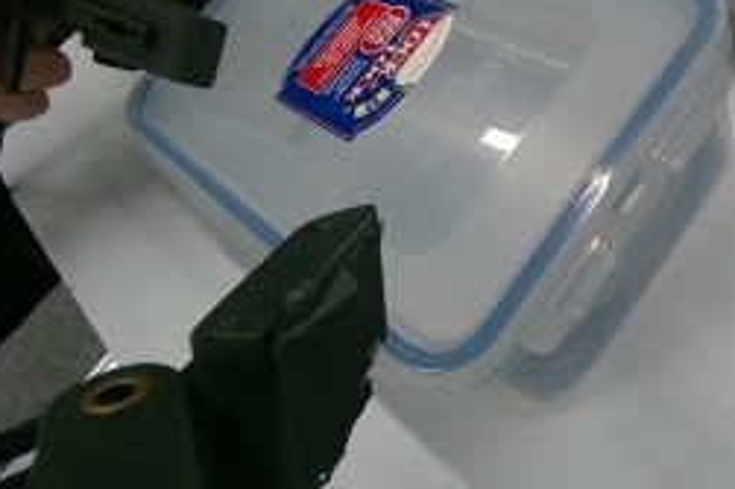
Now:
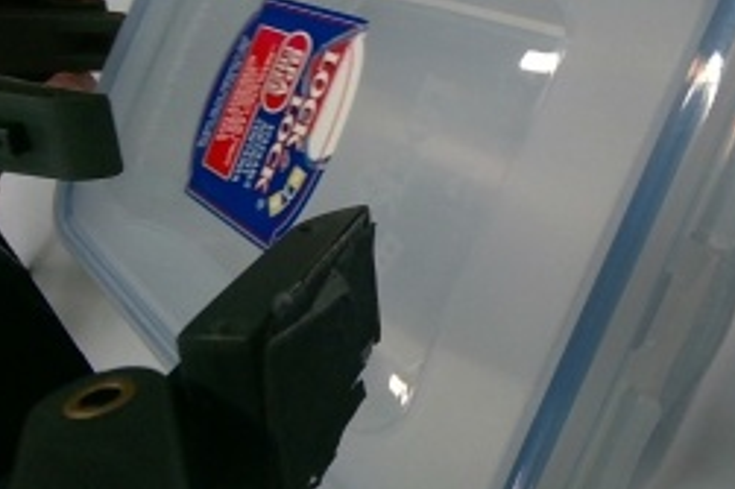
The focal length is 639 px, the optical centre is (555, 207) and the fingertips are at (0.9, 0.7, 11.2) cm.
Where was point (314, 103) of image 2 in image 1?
[406, 51]
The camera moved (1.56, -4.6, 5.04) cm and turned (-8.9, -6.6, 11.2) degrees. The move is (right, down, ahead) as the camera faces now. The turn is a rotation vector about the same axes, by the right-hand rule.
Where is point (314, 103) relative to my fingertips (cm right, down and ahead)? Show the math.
Match in image 1: (406, 51)
Lens distortion: small
Corrected for the turn = (406, 51) rotated by (8.9, 6.6, -11.2) degrees = (439, -27)
Parallax in y = -27 - 103 = -130 px
Pixels from centre = -27 - 207 = -234 px
Depth = (focal length * move down - pixels from centre * move ahead) / parallax = (639 * (-4.6) - (-234) * 5.04) / (-130) = (-2939.4 - (-1179.36)) / (-130) = -1760.04 / (-130) = 13.5 cm
Right of the camera = (x - centre x) * depth / focal length = (314 - 555) * 13.5 / 639 = -5.1 cm
Down from the camera = (y - centre y) * depth / focal length = (103 - 207) * 13.5 / 639 = -2.2 cm
Offset = (right, down, depth) - fingertips = (-5.1, -2.2, 13.5) - (0.9, 0.7, 11.2) = (-6.0, -2.9, 2.3) cm
Would the fingertips close on that exact spot? no
